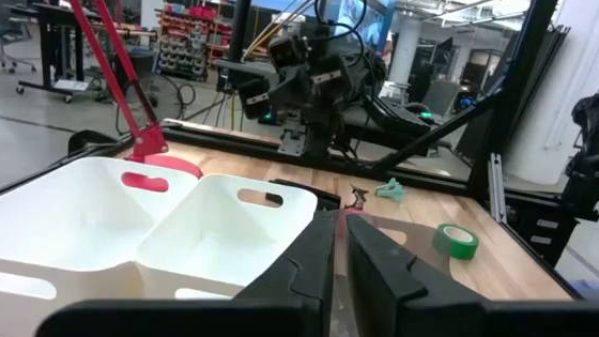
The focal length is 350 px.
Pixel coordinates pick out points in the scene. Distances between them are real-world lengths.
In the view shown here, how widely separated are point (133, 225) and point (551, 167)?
4.487 metres

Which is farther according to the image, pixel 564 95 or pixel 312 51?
pixel 564 95

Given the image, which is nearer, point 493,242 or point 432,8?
point 493,242

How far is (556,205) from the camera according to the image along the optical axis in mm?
781

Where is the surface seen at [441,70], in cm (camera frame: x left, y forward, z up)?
(-165.4, 398.2, 114.8)

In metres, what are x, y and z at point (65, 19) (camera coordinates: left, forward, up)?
(2.302, 3.430, 1.465)

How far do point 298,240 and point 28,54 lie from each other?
5645 millimetres

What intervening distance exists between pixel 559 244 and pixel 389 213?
506 millimetres

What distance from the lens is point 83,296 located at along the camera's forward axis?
249mm

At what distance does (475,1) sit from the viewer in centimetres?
394.4

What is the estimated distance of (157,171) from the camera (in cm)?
41.6

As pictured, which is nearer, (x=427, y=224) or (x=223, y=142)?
(x=427, y=224)

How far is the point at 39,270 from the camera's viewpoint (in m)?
0.239

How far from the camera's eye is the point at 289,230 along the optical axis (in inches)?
17.19

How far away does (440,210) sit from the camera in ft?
2.270

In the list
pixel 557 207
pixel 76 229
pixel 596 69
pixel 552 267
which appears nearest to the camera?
pixel 76 229

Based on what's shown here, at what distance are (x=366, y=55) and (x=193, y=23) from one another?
11.798 feet

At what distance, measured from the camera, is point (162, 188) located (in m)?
0.426

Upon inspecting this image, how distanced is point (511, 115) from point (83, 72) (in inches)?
168.20

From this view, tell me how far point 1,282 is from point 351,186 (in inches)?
22.26

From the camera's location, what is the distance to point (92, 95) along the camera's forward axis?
378.5 cm

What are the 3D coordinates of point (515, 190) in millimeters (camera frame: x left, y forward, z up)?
(-516, 810, -54)

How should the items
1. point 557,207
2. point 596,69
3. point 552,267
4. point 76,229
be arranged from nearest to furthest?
point 76,229 < point 552,267 < point 557,207 < point 596,69
